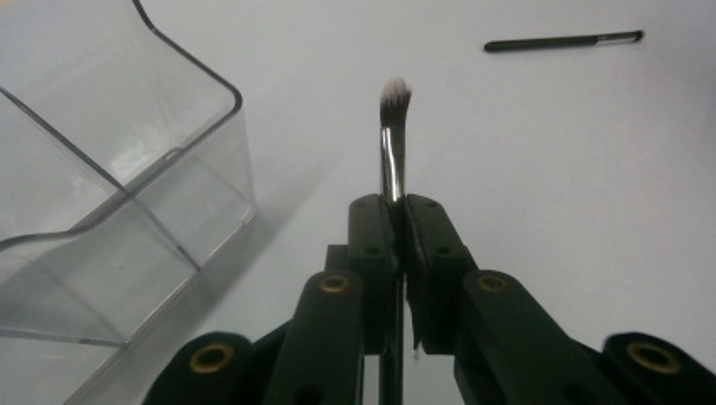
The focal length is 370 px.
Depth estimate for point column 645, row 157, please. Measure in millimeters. Looking through the camera, point column 645, row 157 is about 255 mm away.
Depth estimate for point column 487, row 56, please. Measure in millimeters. Looking through the camera, point column 487, row 56 is about 265 mm away.
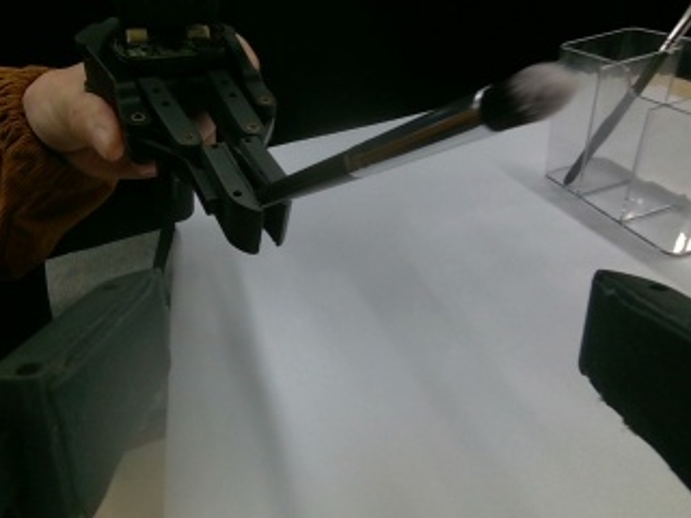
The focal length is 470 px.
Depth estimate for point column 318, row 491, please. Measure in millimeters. Looking through the camera, point column 318, row 491 is about 201 mm away.
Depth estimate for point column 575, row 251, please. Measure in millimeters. Looking through the camera, point column 575, row 251 is about 305 mm away.
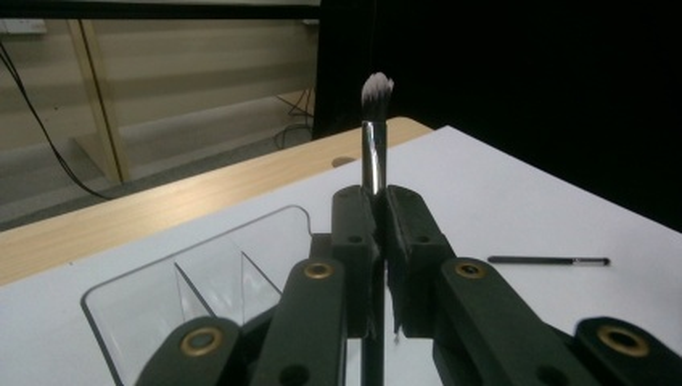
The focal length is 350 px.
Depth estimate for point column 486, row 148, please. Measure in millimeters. Looking through the camera, point column 486, row 148 is about 601 mm away.
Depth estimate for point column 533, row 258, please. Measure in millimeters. Looking through the camera, point column 533, row 258 is about 376 mm away.
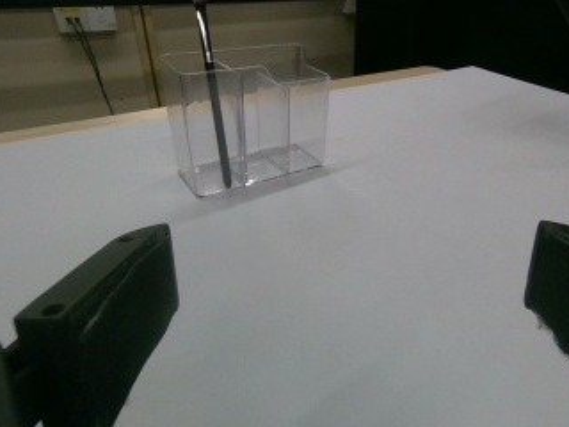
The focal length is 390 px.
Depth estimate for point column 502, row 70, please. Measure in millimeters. Looking through the camera, point column 502, row 70 is about 1147 mm away.
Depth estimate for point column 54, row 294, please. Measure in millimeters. Looking through the camera, point column 54, row 294 is about 66 mm away.
